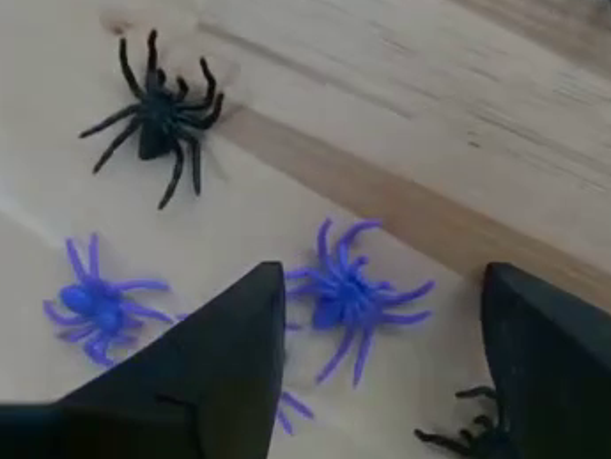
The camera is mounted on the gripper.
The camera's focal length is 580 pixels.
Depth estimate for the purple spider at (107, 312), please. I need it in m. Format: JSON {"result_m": 0.131}
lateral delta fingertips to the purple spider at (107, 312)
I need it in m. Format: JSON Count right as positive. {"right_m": -0.063}
